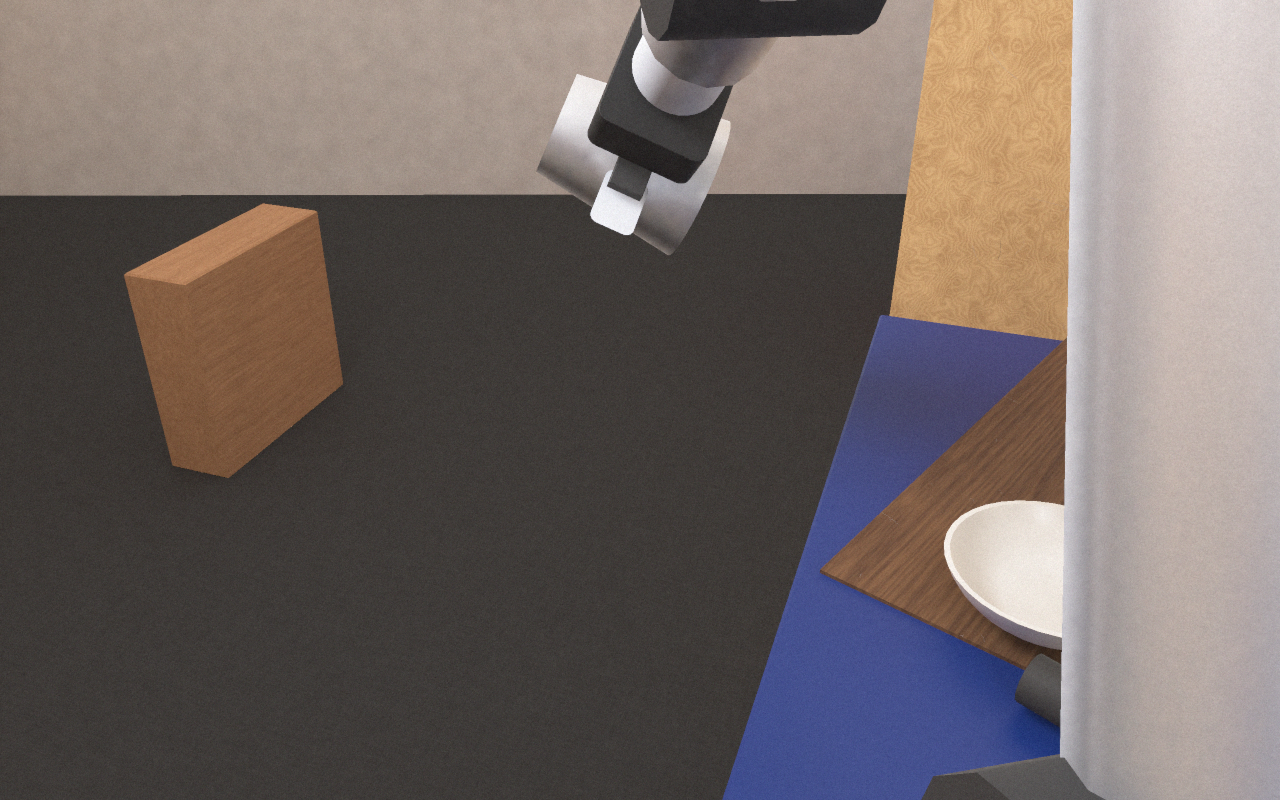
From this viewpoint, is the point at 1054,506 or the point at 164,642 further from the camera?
the point at 164,642

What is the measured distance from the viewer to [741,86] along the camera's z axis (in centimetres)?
371.5

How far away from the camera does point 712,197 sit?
3876mm

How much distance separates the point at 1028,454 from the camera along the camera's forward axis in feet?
2.19

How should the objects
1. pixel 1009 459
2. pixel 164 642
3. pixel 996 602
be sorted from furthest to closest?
pixel 164 642, pixel 1009 459, pixel 996 602

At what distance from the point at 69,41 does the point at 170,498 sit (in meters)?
2.21

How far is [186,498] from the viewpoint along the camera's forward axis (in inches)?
85.82

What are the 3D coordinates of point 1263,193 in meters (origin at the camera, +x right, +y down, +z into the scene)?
(0.075, -0.025, 0.125)

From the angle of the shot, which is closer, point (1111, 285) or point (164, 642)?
point (1111, 285)

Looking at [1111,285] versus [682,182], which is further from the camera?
[682,182]

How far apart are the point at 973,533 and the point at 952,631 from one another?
0.06m

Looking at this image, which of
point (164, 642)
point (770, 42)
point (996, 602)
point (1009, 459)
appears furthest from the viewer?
point (164, 642)

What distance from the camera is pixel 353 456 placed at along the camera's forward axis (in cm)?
232.5

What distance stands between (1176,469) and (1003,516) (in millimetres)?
453

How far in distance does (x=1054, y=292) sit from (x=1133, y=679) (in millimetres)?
1002

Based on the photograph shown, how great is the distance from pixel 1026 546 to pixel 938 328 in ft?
0.98

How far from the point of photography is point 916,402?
0.73 metres

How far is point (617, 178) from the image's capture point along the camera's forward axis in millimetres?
536

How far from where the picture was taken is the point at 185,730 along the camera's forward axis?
5.372ft

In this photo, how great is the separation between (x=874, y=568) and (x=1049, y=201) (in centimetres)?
61.5

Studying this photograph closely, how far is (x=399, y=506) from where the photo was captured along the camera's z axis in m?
2.16

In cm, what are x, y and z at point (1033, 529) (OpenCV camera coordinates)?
(21.5, 7.1, 56.9)

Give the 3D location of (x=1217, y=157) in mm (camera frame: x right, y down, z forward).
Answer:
(71, -30, 127)
